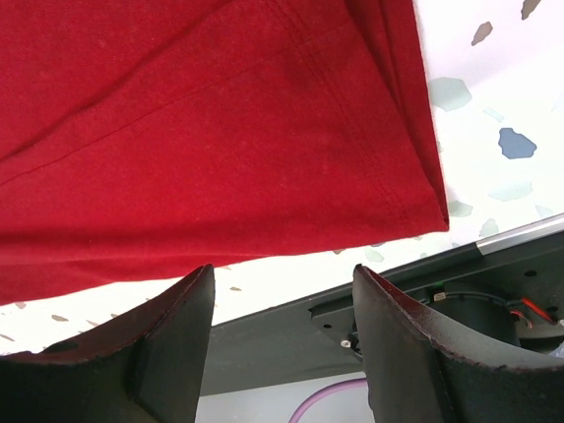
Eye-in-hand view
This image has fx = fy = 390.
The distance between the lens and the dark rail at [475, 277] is 23 cm.
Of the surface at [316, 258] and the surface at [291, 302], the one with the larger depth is the surface at [291, 302].
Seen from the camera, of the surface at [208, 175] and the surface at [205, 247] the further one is the surface at [205, 247].
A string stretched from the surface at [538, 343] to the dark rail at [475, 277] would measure 10 cm.
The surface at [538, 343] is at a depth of 27 cm.
